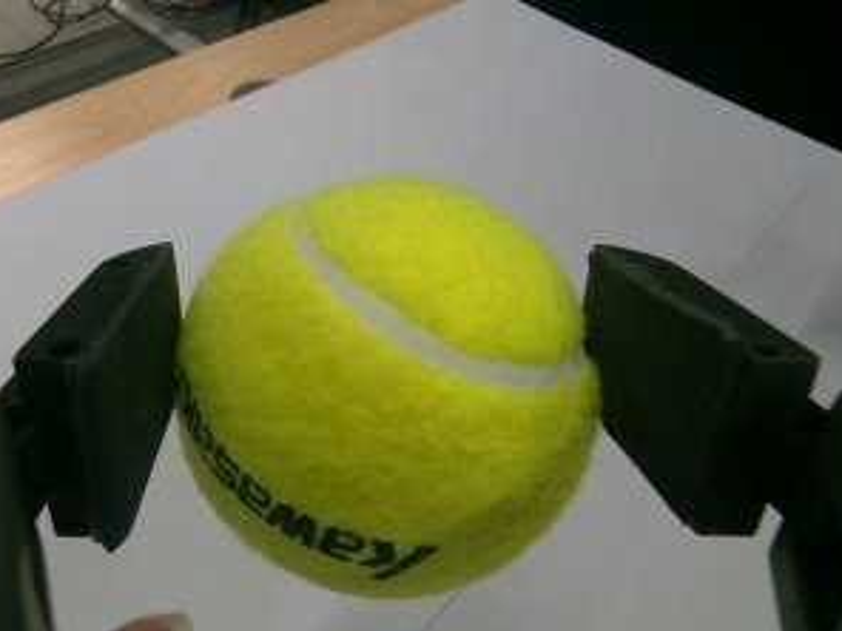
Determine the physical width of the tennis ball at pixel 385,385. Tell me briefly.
I'd estimate 0.060 m.
